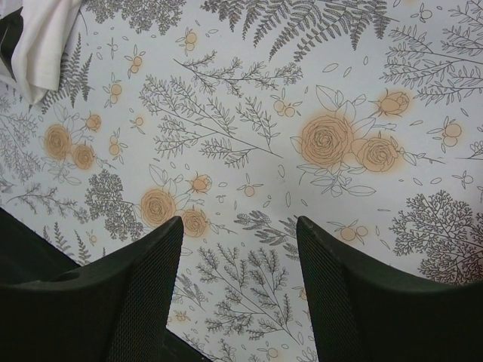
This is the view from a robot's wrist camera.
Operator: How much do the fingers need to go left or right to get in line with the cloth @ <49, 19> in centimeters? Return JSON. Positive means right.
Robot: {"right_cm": -19.3}
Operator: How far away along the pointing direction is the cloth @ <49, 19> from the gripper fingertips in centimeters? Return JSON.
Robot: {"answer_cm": 23.5}
